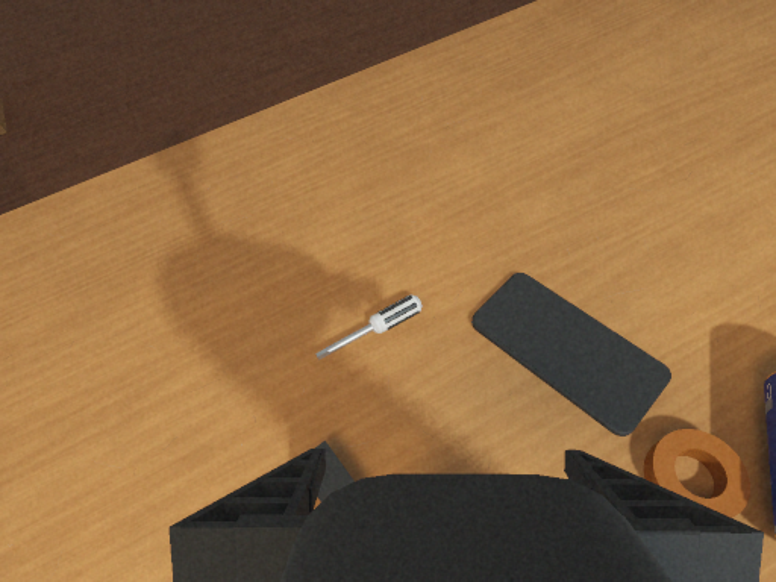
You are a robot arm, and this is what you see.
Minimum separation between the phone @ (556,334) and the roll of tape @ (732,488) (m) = 0.016
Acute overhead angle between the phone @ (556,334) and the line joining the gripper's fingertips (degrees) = 44
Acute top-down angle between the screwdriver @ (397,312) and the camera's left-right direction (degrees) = 30
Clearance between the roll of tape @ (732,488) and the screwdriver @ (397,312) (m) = 0.199
